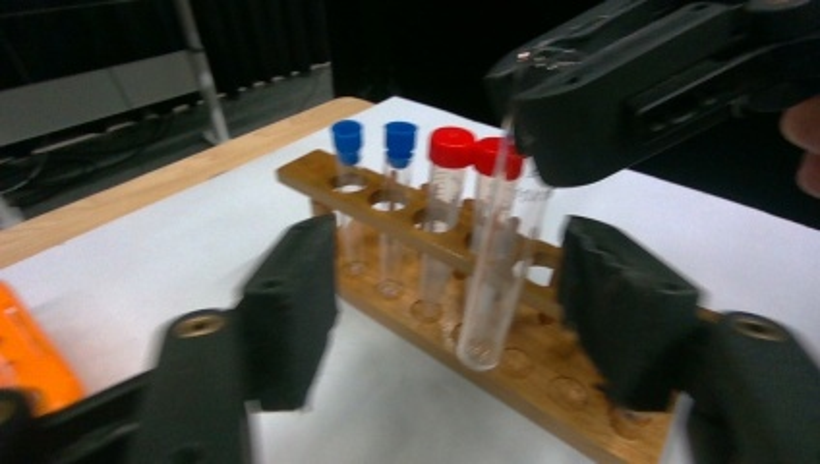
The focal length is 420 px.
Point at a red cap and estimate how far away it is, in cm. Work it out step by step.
Location: (451, 140)
Edges: (430, 147), (470, 147)
Size in pixels = 470 − 430 = 40 px
Real size ≈ 1.7 cm
Distance from the camera = focal length × real size ÷ size in pixels = 420 × 1.7 ÷ 40 = 17.9 cm
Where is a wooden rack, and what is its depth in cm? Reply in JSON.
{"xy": [544, 379], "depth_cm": 22.1}
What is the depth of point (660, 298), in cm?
6.7
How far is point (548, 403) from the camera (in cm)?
21.0
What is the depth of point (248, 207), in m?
0.370
